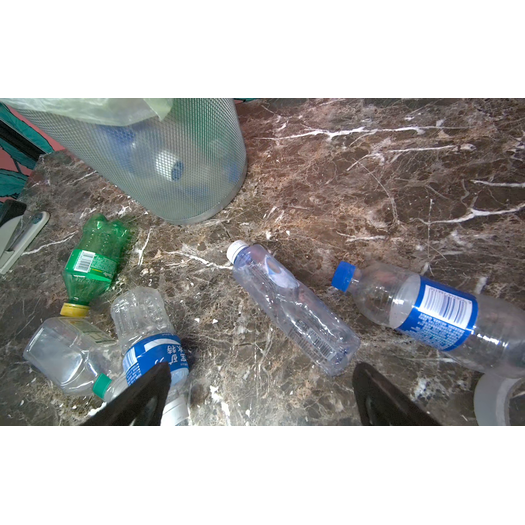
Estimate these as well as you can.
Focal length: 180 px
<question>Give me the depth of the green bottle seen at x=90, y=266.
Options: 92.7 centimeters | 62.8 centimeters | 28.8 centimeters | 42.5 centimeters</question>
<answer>28.8 centimeters</answer>
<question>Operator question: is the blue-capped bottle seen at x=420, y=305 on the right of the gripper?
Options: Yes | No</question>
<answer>Yes</answer>
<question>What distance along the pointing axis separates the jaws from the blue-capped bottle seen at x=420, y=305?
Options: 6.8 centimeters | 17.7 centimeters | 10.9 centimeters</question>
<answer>6.8 centimeters</answer>
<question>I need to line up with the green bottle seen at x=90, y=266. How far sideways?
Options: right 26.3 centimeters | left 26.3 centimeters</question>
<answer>left 26.3 centimeters</answer>
